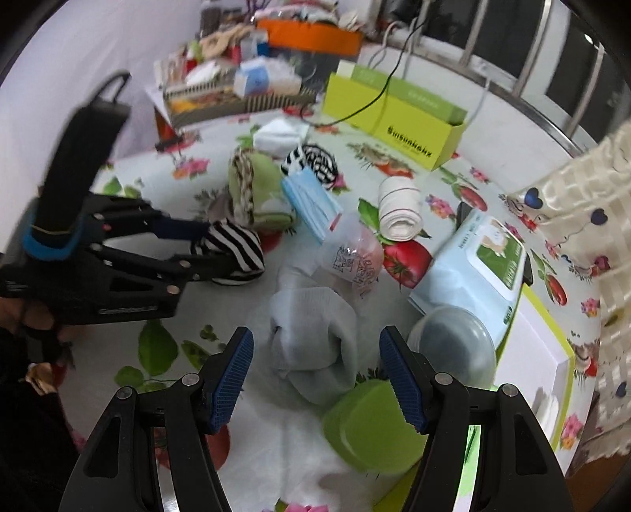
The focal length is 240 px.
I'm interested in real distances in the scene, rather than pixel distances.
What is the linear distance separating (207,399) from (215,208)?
0.215 metres

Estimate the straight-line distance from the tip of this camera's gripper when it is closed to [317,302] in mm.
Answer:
23

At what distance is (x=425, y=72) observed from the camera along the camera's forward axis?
15.51 inches

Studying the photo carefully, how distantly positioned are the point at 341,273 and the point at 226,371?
4.21 inches

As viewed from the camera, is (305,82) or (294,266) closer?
(294,266)

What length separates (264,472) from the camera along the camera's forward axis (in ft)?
0.379

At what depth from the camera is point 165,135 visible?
2.554 feet

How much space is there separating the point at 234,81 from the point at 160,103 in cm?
23.8

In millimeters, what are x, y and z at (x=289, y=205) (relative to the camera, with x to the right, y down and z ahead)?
(-23, -57, 217)

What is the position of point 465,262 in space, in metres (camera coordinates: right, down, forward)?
(0.121, -0.004, 0.168)

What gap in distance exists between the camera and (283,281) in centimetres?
17.0

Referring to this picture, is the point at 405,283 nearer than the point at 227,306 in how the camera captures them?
No

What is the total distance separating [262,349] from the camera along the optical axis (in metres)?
0.167

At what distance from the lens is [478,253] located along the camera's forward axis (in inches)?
6.77

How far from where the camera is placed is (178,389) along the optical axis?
66mm

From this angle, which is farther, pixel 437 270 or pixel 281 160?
pixel 281 160

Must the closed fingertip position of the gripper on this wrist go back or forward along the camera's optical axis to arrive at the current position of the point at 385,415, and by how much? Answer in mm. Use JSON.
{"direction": "back", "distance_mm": 31}

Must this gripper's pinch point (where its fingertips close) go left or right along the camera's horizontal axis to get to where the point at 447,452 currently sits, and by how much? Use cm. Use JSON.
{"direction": "right", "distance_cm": 3.3}

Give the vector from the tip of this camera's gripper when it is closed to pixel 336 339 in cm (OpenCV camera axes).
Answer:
(1.1, 0.5, 0.6)

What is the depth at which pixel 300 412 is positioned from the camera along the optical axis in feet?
0.476

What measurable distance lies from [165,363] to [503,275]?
280 mm

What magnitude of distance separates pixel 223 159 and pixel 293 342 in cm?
27.1

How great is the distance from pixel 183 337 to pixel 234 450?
9.1cm

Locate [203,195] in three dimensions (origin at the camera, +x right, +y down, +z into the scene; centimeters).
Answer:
(-12.6, -8.3, 24.8)

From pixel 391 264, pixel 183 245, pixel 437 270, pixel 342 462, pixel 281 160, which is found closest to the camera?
pixel 342 462

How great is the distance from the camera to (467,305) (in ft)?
0.522

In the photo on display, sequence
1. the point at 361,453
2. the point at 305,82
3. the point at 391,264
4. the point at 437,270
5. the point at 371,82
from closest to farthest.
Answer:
1. the point at 361,453
2. the point at 437,270
3. the point at 391,264
4. the point at 371,82
5. the point at 305,82
